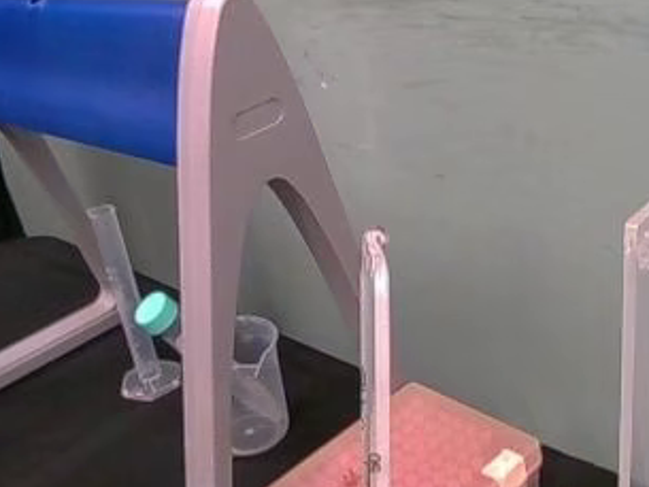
When the surface at <635, 479> and the surface at <509, 358> are compared by camera distance, the farther is the surface at <509, 358>.
The surface at <54, 422> lies at roughly 558 mm from the camera.
Depth comparison of the surface at <32, 385> and the surface at <441, 32>: the farther is the surface at <441, 32>.
The vector from the surface at <635, 479> to the surface at <477, 64> has a length of 453 mm.
The segment joining the surface at <509, 358> and the surface at <441, 32> has a length of 333 mm.
